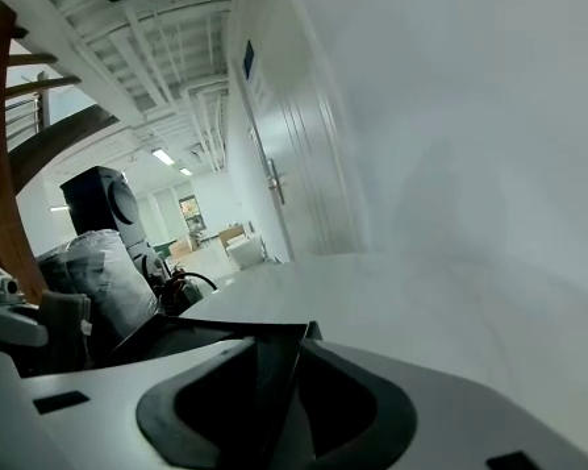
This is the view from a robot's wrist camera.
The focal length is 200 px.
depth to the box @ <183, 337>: 19.3 centimeters.
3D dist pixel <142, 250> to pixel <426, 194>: 242.2 centimeters.
